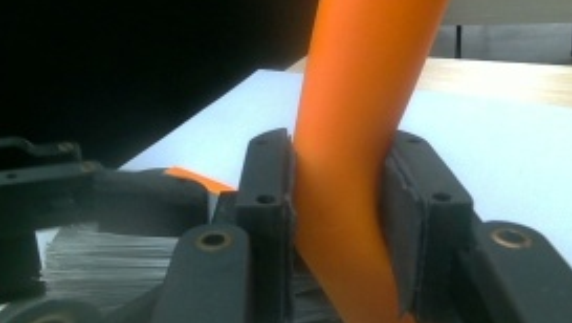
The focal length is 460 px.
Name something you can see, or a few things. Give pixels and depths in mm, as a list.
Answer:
- handle (353, 149): 86 mm

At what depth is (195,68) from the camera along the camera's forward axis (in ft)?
4.095

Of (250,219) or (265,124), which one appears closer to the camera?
(250,219)

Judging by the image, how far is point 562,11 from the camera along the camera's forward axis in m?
1.256

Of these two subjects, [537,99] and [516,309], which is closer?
[516,309]

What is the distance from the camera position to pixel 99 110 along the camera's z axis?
3.491 feet

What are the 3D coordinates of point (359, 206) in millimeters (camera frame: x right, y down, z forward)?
(14, 9, 89)

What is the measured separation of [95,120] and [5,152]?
96.3 cm

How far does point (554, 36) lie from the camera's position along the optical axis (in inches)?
66.52

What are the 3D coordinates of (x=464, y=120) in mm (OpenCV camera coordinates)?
(147, -34, 371)

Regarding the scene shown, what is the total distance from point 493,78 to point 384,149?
40.8 cm

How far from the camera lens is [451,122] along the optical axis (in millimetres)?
375

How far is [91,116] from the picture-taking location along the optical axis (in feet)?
3.457

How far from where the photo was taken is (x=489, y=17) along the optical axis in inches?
55.17

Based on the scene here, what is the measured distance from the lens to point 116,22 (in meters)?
1.086

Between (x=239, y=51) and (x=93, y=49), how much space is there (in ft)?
1.403

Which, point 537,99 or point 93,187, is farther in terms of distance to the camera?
point 537,99

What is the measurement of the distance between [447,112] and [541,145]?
0.089m
